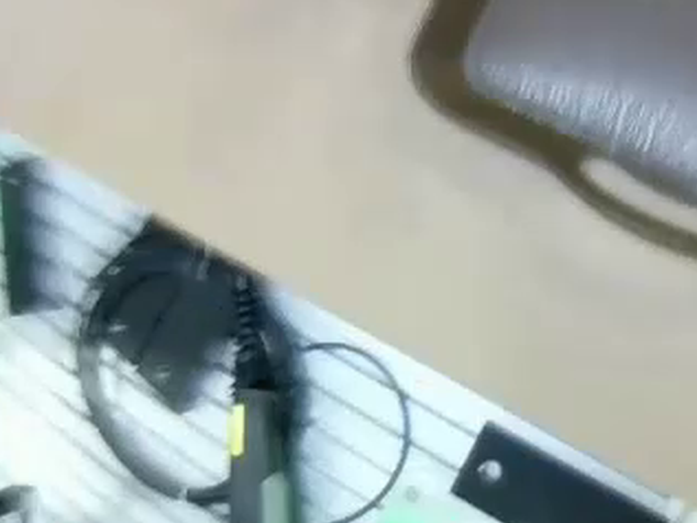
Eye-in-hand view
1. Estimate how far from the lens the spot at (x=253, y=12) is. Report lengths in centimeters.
It's about 46.7 cm away.
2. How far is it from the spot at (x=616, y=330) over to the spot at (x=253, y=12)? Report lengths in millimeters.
Around 280 mm, point to point.
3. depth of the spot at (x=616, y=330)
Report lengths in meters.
Around 0.382 m.
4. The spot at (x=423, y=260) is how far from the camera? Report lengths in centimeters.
Roughly 42.5 cm from the viewpoint.
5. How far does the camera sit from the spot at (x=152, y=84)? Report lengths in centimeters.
I'd say 49.9 cm.
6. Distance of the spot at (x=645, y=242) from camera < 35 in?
Yes
